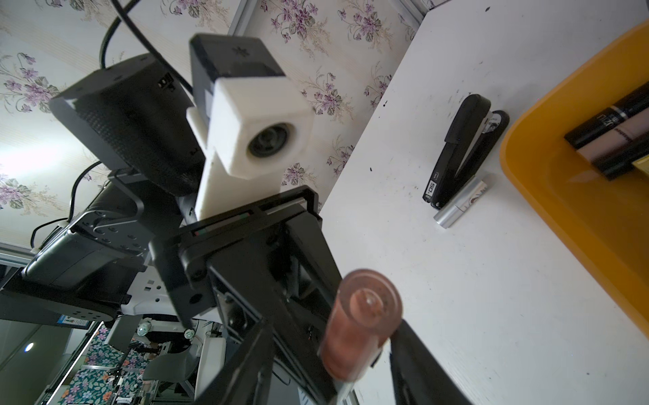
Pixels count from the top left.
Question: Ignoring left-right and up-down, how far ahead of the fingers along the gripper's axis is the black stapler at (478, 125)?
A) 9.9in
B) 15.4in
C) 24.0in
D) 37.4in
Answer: A

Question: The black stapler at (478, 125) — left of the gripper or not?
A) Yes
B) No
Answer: B

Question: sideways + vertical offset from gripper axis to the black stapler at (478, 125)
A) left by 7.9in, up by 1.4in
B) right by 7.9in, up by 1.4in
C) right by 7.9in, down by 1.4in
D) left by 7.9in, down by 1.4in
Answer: B

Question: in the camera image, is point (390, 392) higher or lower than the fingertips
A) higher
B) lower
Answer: B

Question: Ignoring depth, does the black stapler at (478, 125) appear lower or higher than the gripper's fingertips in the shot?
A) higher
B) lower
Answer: A

